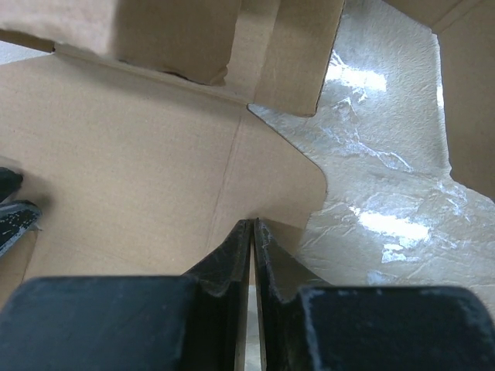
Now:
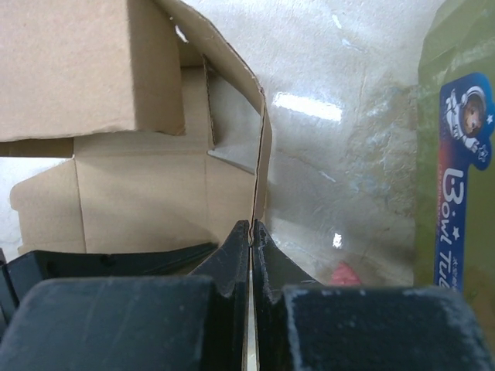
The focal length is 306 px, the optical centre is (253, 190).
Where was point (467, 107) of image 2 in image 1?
out of view
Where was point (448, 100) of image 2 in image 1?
out of view
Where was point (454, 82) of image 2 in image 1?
out of view
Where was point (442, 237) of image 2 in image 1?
out of view
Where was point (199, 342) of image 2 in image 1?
on the gripper
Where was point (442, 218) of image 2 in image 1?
out of view
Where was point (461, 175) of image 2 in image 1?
out of view
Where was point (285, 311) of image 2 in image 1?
on the gripper
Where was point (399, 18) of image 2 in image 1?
out of view
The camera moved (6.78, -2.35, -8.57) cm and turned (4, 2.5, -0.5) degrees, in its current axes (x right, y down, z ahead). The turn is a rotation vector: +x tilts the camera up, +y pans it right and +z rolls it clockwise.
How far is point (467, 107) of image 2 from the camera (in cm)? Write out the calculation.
In image 1: out of view, so can't triangulate
Estimated depth ≈ 10.8 cm
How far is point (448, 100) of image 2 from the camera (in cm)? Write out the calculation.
In image 1: out of view, so can't triangulate
Estimated depth ≈ 12.4 cm
